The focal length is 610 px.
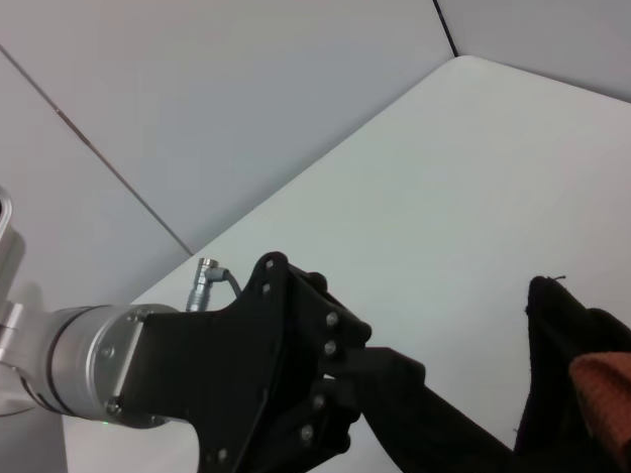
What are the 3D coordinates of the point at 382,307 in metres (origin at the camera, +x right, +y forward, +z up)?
(0.056, 0.508, -0.059)

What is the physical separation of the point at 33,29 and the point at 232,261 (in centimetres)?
29.2

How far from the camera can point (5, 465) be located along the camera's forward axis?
2.457 ft

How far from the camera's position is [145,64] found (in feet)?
2.071

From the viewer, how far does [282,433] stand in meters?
0.190

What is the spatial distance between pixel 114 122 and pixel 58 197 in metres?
0.099

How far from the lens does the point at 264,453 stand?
0.625 feet

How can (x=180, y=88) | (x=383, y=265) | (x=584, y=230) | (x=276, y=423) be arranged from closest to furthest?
(x=276, y=423) → (x=584, y=230) → (x=383, y=265) → (x=180, y=88)

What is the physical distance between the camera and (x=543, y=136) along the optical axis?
0.567 m

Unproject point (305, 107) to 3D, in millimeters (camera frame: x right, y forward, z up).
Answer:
(-12, 725, 153)

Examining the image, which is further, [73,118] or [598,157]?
[73,118]

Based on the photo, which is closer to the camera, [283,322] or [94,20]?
[283,322]

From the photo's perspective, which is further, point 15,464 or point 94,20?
point 15,464

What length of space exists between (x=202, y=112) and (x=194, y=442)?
35.1 cm

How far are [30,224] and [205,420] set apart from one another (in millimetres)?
512

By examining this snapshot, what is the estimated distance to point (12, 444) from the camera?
0.742 m

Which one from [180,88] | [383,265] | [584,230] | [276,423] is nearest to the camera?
[276,423]

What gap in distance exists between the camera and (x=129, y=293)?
0.728m

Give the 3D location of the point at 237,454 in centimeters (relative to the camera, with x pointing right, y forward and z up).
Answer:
(-2.4, 19.2, -6.8)

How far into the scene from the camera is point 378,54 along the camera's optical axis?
73.8 centimetres

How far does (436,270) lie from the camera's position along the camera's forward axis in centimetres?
50.9

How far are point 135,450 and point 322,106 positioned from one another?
42.8cm

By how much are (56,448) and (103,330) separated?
1.900 feet
